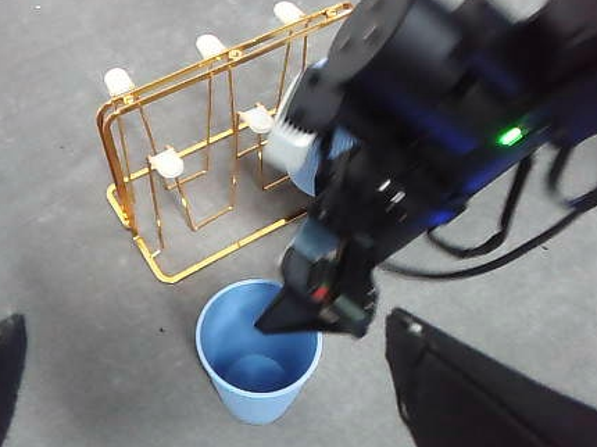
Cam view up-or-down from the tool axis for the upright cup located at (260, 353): down
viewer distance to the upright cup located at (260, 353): 20 in
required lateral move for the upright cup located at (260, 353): right
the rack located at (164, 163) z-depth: 18 in
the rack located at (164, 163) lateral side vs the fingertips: left
